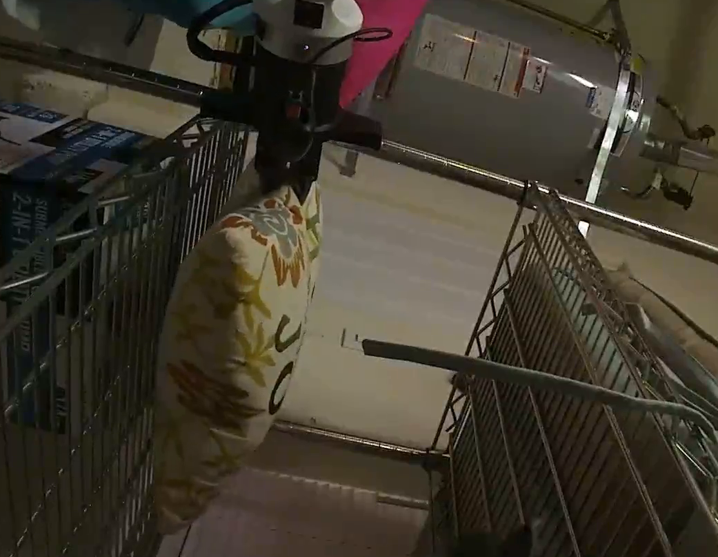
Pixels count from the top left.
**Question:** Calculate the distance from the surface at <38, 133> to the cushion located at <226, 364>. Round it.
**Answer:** Somewhere around 0.30 m.

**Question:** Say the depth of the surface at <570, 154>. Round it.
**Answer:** Close to 2.41 m.

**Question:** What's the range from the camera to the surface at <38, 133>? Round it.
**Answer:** Around 0.65 m.

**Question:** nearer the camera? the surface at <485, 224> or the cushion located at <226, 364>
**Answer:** The cushion located at <226, 364> is nearer the lens.

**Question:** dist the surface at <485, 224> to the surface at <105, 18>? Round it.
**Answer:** I'd say 1.62 m.

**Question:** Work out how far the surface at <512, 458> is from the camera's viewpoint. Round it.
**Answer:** Estimated at 0.66 m.

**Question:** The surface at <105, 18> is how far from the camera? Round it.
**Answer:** That's 0.82 m.

